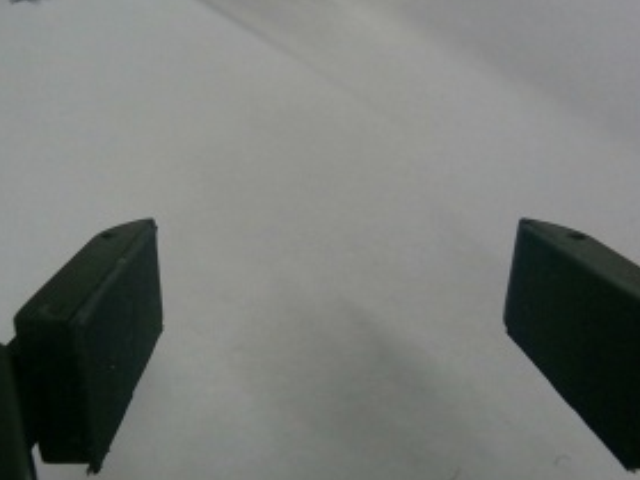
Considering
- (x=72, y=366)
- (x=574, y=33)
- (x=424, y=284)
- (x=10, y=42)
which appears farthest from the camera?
(x=574, y=33)

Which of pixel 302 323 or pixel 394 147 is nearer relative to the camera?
pixel 302 323

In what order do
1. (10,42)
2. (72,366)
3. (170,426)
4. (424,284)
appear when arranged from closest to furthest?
1. (72,366)
2. (170,426)
3. (424,284)
4. (10,42)

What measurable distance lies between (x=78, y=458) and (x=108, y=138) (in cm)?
11.2

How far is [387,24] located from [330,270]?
0.11 metres

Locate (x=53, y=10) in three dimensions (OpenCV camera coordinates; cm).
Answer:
(-10.0, -8.6, 17.7)

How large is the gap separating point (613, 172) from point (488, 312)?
75 millimetres

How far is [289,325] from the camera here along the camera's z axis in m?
0.13

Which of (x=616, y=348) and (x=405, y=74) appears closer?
(x=616, y=348)

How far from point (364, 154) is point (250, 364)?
7.8 centimetres

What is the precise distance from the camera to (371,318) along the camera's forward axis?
5.44 inches

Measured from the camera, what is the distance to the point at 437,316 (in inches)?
5.57

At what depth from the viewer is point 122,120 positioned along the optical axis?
158 millimetres

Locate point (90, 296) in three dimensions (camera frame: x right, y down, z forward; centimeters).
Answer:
(-3.2, 0.8, 6.8)

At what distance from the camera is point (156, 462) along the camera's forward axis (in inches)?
4.49

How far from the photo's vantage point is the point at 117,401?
7.6 cm

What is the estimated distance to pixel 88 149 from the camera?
15.1 cm

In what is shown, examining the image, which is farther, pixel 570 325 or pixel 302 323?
pixel 302 323

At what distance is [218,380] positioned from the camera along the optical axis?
125 mm

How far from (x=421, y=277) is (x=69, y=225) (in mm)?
103

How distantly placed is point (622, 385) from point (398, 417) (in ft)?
0.21

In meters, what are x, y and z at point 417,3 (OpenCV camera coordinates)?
(0.040, -0.098, 0.205)

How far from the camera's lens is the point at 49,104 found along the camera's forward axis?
0.514 feet
